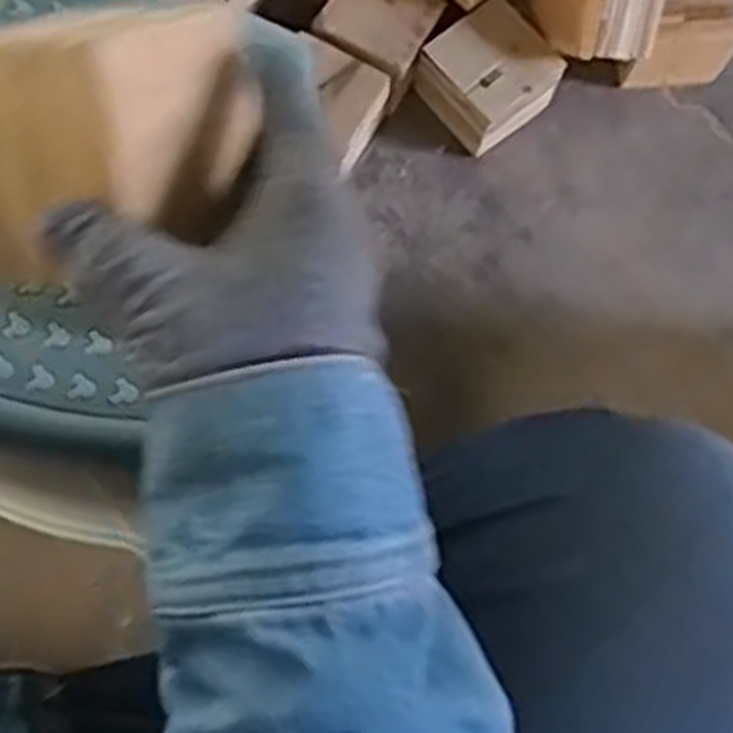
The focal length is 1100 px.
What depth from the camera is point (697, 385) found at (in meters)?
0.95

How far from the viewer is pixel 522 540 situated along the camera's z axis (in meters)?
0.44

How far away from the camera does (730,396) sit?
0.95 meters

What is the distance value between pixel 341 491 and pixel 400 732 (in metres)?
0.07

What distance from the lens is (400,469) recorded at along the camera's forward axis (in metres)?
0.38

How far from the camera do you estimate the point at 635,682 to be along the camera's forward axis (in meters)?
0.41

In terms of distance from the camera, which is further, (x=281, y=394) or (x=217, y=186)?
(x=217, y=186)

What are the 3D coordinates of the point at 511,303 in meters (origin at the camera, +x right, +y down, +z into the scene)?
(0.126, -0.056, 0.954)

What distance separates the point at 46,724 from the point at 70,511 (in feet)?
0.94

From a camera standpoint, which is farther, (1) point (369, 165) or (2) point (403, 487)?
(1) point (369, 165)

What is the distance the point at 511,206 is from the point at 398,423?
64.2 centimetres

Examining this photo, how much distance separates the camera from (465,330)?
0.94 meters

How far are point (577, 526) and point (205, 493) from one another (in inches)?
6.11

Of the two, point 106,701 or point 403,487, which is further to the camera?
point 106,701

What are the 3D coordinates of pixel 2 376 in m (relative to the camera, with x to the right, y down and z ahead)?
(-0.201, 0.005, 0.606)

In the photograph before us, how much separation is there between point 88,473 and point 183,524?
28.9cm

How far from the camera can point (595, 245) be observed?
983 mm

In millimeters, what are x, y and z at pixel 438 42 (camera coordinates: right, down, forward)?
(65, -289, 955)

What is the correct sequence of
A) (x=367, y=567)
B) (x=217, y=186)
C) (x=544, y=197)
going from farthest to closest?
(x=544, y=197)
(x=217, y=186)
(x=367, y=567)

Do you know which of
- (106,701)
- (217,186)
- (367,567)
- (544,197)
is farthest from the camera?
(544,197)

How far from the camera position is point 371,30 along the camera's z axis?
3.184 ft

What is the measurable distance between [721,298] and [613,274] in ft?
0.33

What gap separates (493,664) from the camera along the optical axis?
1.336 feet
